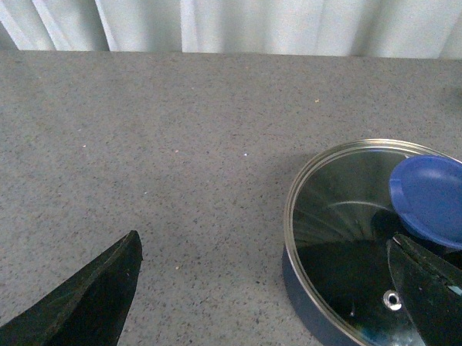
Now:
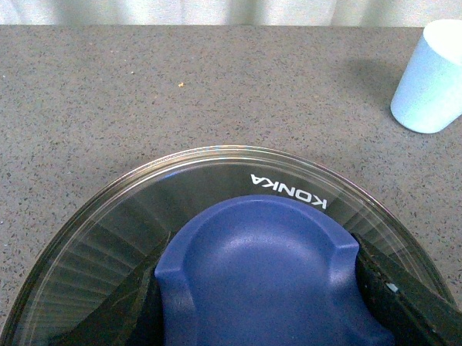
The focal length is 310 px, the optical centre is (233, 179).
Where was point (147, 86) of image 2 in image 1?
[292, 100]
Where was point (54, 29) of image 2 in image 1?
[219, 56]
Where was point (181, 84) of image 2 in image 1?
[317, 100]
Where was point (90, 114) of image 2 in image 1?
[253, 117]
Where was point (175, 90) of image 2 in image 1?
[313, 105]
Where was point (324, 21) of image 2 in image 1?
[434, 54]
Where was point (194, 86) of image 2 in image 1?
[326, 103]
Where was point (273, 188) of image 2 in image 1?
hidden
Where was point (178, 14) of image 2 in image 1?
[311, 47]
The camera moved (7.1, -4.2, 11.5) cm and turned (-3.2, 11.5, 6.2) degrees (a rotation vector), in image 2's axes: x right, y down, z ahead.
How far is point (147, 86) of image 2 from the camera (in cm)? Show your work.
Same point in image 1: (292, 100)
Lens distortion: small
With the camera's turn undone = (292, 100) rotated by (3.2, -11.5, -6.2) degrees = (220, 80)
Shift in x = 220 - 147 = 73 px
Pixels from centre = 220 - 233 = -13 px
Depth = (focal length * move right - pixels from centre * move ahead) / shift = (310 * 7.1 - (-13) * 11.5) / 73 = (2201 - (-149.5)) / 73 = 2350.5 / 73 = 32.2 cm
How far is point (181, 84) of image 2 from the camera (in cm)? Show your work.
Same point in image 1: (317, 100)
Lens distortion: small
With the camera's turn undone = (317, 100) rotated by (3.2, -11.5, -6.2) degrees = (244, 79)
Shift in x = 244 - 181 = 63 px
Pixels from centre = 244 - 233 = 11 px
Depth = (focal length * move right - pixels from centre * move ahead) / shift = (310 * 7.1 - 11 * 11.5) / 63 = (2201 - 126.5) / 63 = 2074.5 / 63 = 32.9 cm
